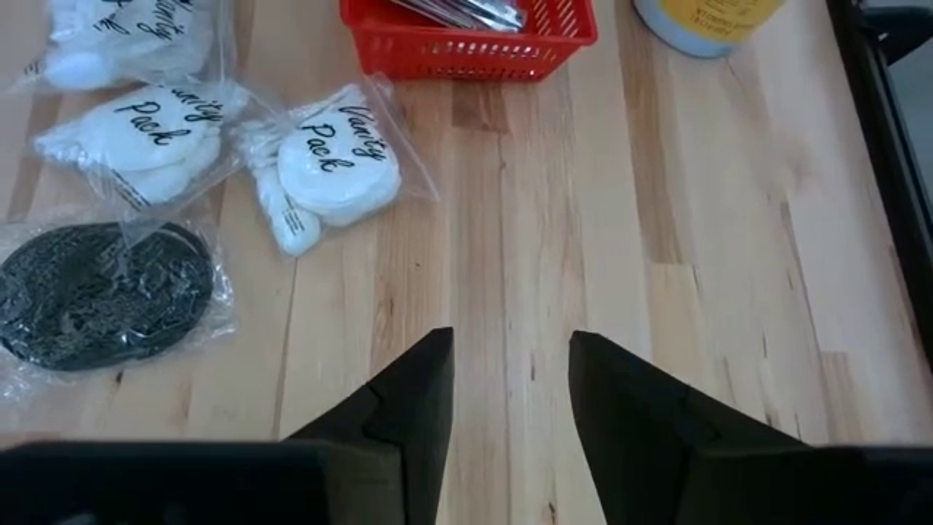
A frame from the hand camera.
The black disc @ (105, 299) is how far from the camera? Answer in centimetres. Roughly 22.9 centimetres.
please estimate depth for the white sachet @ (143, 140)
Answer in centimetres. I'd estimate 23.4 centimetres.
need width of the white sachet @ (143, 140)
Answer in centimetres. About 8.9 centimetres.
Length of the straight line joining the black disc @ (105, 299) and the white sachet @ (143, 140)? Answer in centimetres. Roughly 8.1 centimetres in a straight line.
